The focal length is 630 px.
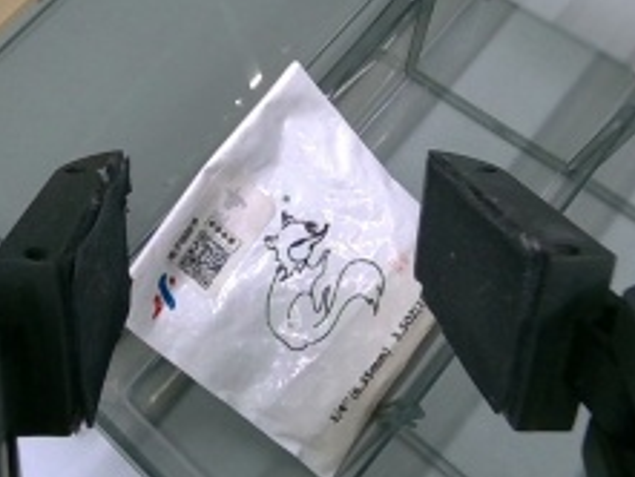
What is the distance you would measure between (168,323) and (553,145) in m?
0.136

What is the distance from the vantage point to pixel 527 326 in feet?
0.273

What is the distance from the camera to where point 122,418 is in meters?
0.179

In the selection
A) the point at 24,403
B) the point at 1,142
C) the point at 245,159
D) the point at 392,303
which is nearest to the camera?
the point at 24,403

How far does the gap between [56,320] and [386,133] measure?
0.503ft

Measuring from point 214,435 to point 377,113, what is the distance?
11.4cm

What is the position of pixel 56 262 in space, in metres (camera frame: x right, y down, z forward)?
(-0.031, 0.003, 0.071)

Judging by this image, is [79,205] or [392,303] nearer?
[79,205]

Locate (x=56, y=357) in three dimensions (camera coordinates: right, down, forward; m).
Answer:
(-0.032, 0.015, 0.074)

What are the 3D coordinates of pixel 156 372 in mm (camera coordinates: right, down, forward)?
(-48, 40, 183)

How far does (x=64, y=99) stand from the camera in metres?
0.209

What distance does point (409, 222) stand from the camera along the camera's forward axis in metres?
0.178

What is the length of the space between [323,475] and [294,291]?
5.2 cm

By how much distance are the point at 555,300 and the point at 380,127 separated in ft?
0.444

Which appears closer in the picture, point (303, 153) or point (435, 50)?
point (303, 153)

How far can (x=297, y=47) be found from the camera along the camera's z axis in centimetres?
21.6

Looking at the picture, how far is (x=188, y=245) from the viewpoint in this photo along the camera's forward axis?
0.148 m

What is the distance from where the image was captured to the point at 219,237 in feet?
0.502

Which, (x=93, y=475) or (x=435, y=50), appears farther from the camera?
(x=435, y=50)

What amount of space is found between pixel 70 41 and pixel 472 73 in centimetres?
14.4

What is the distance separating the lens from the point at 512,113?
0.698 feet

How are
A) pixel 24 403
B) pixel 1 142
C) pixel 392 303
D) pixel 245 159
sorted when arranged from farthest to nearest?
1. pixel 1 142
2. pixel 392 303
3. pixel 245 159
4. pixel 24 403

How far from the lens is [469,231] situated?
3.80 inches
